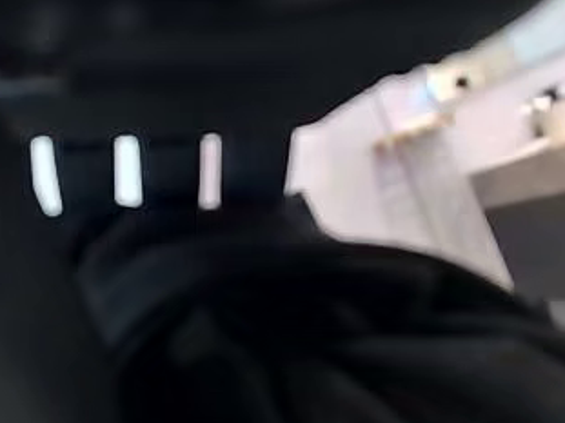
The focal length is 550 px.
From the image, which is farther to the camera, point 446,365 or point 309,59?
point 446,365

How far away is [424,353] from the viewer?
0.091 meters

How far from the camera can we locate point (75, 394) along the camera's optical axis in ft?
0.201

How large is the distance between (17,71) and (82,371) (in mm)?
35

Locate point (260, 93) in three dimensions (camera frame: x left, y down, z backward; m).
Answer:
(0.003, -0.014, -0.068)

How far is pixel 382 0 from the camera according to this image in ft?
0.195

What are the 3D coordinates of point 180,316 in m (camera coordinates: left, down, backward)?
(0.017, 0.018, -0.091)

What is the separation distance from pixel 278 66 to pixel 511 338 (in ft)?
0.204

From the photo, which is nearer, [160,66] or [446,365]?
[160,66]

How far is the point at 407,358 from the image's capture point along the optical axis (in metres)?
0.090

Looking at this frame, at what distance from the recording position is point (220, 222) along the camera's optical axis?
11.6cm

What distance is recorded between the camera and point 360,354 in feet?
0.297

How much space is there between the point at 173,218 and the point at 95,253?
0.74 inches

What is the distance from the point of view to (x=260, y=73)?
0.209ft

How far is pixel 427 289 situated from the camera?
10.6 centimetres

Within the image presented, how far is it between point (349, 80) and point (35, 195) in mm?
39

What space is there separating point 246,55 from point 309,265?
4.8 centimetres

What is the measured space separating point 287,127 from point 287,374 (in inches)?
1.50

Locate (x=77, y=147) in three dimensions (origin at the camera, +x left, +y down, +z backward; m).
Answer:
(0.045, -0.014, -0.116)

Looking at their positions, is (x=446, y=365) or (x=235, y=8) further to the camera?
(x=446, y=365)

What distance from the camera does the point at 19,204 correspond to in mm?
55
